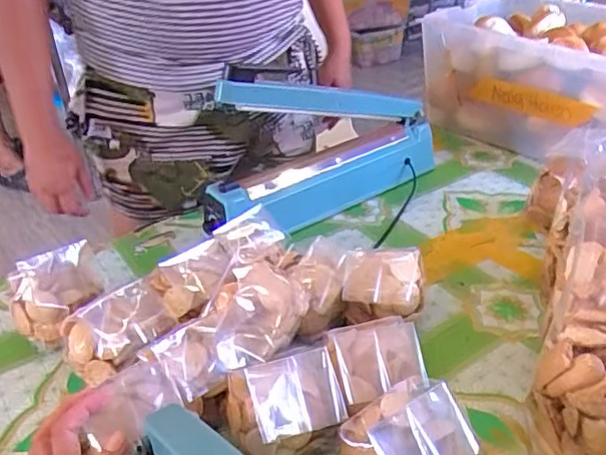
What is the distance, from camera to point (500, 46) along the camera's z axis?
97.9 cm

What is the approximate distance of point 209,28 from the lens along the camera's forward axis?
2.446 ft

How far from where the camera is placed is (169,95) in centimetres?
85.6

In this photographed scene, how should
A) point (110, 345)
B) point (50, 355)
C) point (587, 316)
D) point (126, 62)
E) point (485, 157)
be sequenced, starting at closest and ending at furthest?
point (587, 316)
point (110, 345)
point (50, 355)
point (126, 62)
point (485, 157)

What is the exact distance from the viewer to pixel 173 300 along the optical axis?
2.049 ft

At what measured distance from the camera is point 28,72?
3.131 feet

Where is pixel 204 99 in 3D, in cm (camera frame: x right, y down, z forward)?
(-14.1, -18.5, 85.8)

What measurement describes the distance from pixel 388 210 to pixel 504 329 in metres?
0.282

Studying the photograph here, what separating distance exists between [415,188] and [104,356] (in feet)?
1.885

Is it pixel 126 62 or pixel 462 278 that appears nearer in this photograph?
pixel 462 278

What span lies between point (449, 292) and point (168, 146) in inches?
19.05

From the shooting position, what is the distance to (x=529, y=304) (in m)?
0.684

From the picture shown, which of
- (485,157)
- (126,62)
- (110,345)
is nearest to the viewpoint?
(110,345)

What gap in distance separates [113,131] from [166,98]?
0.376ft

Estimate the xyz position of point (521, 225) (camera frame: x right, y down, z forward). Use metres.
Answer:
(0.311, -0.002, 0.825)

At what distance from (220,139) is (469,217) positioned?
0.398 m

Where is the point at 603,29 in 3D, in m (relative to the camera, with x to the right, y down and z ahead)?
(0.535, -0.352, 1.023)

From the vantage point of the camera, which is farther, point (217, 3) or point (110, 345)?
point (217, 3)

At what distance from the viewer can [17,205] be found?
97.97 inches

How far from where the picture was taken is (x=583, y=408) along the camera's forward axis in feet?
1.493

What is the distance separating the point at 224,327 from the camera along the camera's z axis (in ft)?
1.801

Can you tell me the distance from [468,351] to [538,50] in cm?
54.5

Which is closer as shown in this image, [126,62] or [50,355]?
[50,355]
